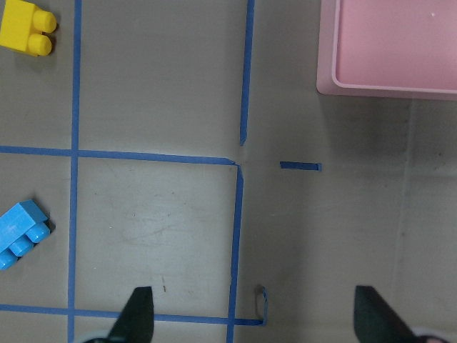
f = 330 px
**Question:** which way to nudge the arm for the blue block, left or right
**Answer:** Left

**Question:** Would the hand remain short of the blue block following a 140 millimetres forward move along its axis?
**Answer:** Yes

